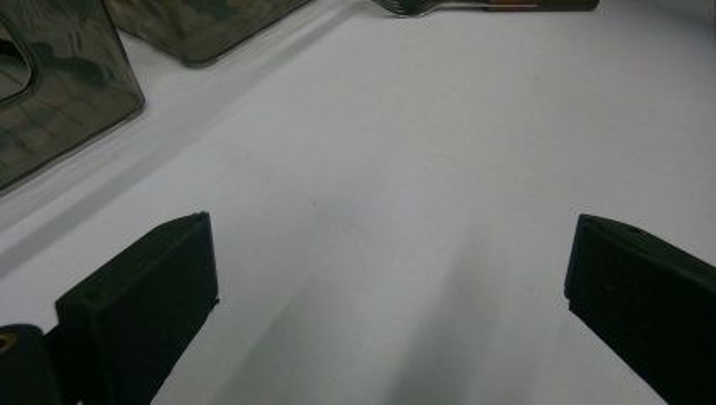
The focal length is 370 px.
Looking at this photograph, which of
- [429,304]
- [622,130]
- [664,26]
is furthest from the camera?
[664,26]

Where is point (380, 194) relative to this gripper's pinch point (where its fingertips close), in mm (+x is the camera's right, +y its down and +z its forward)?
(0, -11, 46)

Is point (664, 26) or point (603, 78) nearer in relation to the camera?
point (603, 78)

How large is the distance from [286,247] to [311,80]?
0.103 metres

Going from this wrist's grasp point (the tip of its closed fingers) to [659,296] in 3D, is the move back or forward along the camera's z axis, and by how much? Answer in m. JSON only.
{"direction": "back", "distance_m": 0.051}

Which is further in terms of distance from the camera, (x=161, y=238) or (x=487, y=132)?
(x=487, y=132)

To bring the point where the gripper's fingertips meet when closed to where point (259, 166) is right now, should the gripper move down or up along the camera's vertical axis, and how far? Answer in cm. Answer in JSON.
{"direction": "up", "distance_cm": 2.3}

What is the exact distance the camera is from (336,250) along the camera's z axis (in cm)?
14.1

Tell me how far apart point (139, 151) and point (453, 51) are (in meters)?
0.188

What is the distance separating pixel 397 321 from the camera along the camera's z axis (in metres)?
0.127

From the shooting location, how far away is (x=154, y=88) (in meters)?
0.182

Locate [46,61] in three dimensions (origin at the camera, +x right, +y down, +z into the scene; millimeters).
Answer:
(-109, -50, 127)

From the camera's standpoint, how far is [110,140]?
0.523 ft

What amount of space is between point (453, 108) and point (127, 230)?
16.4 centimetres

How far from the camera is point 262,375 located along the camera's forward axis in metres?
0.113

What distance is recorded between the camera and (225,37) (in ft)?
0.642

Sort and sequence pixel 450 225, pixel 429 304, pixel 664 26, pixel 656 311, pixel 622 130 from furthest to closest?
pixel 664 26 → pixel 622 130 → pixel 450 225 → pixel 429 304 → pixel 656 311

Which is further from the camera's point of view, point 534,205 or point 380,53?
point 380,53

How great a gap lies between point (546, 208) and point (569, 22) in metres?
0.194

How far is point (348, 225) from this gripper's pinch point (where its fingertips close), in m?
0.037

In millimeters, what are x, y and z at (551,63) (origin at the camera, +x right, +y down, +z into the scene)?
(127, -92, 239)

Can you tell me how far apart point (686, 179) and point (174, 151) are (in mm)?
252

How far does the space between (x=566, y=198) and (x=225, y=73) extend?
183 mm

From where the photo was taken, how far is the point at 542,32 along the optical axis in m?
0.262

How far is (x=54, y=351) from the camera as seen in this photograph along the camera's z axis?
0.054m

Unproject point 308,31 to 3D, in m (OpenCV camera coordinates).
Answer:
(-0.031, -0.107, 0.228)

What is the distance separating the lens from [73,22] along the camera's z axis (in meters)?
0.129
